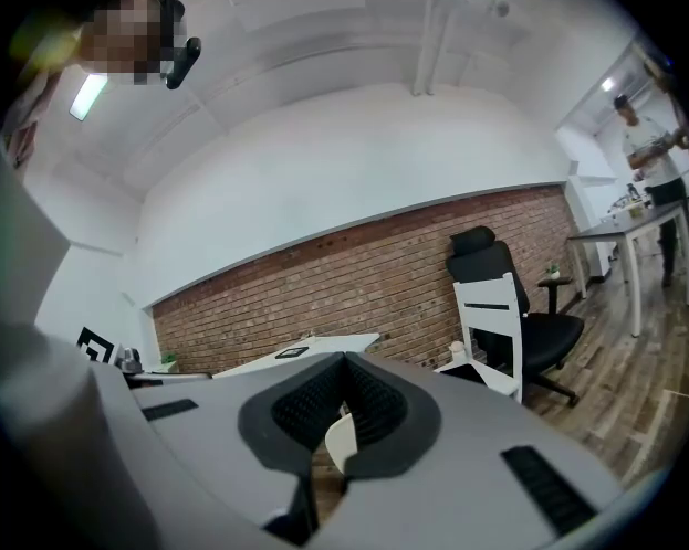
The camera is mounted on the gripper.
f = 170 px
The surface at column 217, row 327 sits 120.6 cm from the camera.
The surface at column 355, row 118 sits 113.1 cm from the camera.
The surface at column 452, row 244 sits 98.5 cm from the camera.
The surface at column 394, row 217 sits 115.5 cm from the camera.
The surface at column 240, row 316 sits 119.4 cm from the camera.
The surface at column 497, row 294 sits 49.5 cm from the camera.
